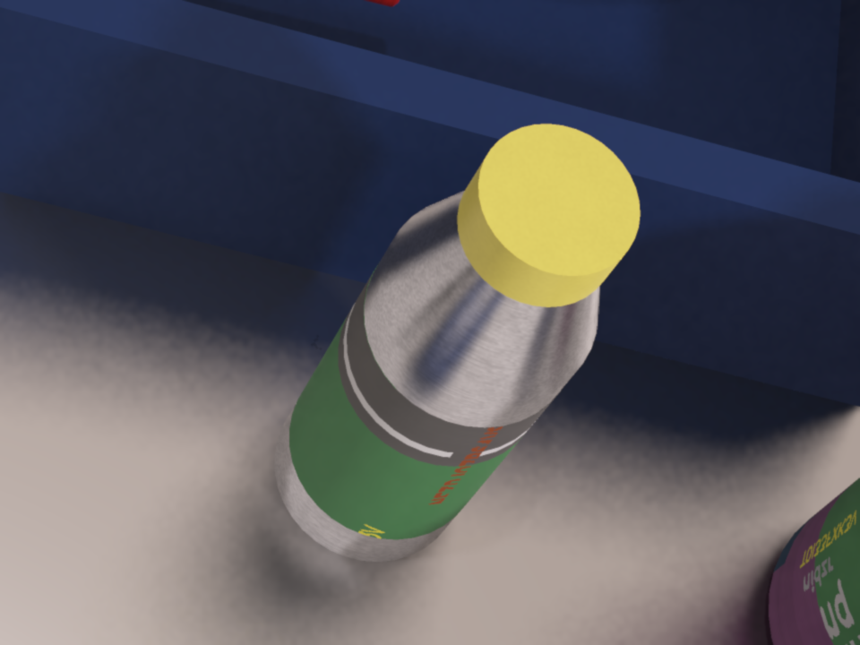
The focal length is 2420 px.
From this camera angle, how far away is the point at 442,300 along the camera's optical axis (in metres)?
0.440

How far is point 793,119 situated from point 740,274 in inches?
3.53

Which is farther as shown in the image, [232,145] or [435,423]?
[232,145]

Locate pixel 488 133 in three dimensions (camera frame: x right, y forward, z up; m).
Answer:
(0.012, 0.497, 0.039)

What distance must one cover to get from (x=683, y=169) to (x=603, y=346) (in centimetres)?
7.6

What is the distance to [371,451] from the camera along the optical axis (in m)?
0.485

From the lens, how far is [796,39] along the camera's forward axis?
0.622 meters

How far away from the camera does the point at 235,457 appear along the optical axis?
0.534 m

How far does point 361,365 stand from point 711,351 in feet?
0.416

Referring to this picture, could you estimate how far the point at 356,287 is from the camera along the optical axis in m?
0.560

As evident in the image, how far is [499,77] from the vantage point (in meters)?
0.591

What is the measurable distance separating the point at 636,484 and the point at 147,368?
0.116 m

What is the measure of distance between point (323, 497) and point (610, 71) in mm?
149

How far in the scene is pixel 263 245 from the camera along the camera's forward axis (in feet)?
1.807

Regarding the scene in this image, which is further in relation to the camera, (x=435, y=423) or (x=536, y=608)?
(x=536, y=608)

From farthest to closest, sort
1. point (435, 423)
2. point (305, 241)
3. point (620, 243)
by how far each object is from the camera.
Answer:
point (305, 241) → point (435, 423) → point (620, 243)

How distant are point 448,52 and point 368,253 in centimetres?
6.8

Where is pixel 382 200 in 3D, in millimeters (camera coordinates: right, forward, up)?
(-10, 526, 27)

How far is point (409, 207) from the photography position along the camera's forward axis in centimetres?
52.7

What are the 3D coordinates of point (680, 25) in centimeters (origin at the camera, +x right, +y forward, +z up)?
(6.4, 61.3, 7.5)

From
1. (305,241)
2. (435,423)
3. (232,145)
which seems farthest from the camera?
(305,241)

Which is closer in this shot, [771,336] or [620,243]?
[620,243]

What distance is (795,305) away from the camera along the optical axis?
0.544 meters
